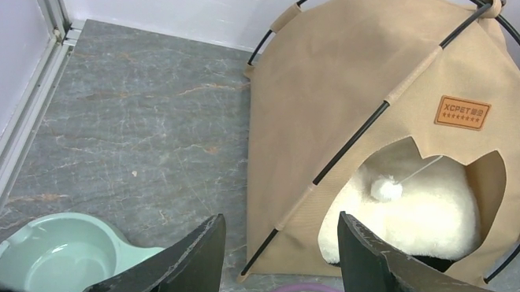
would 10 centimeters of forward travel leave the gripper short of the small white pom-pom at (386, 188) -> Yes.
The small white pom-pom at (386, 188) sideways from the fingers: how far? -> Right by 13.9 centimeters.
